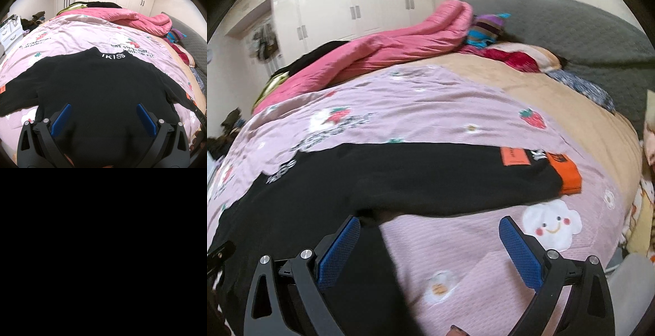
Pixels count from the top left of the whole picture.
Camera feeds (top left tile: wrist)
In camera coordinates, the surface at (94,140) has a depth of 5 inches.
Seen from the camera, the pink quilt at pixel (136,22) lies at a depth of 27 inches.
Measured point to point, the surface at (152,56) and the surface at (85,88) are 15 inches apart.
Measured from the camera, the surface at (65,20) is 16 inches away.
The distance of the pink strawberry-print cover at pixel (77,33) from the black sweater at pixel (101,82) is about 13 inches.
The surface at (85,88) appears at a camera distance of 7 inches.
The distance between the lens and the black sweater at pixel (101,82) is 8 inches.
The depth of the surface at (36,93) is 5 inches.
